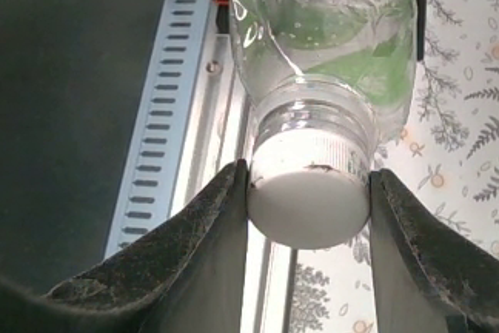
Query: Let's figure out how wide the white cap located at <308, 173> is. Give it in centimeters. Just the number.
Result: 2.6
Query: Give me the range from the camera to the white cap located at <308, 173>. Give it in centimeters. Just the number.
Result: 13.2
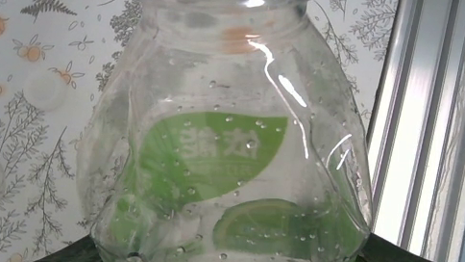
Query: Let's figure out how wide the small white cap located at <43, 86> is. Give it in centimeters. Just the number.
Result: 3.7
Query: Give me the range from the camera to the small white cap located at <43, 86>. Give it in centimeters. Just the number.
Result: 31.6
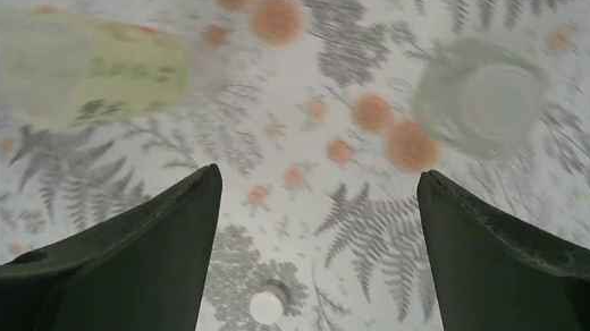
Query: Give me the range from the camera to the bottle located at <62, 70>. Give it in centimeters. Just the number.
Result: 19.5
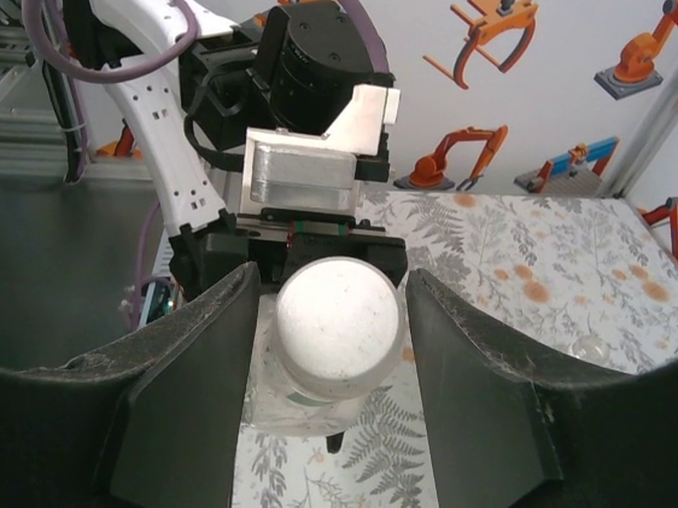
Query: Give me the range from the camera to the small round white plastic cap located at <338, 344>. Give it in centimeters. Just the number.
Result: 13.4
